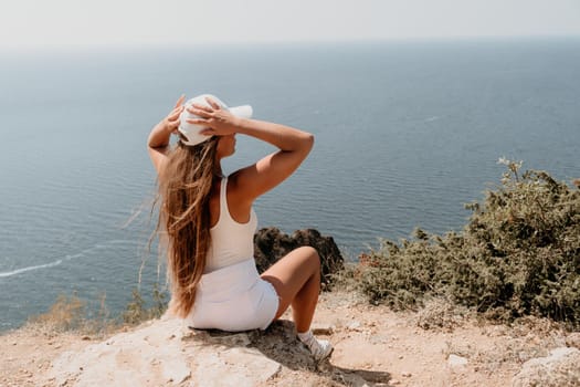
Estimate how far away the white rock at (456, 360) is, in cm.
463.7
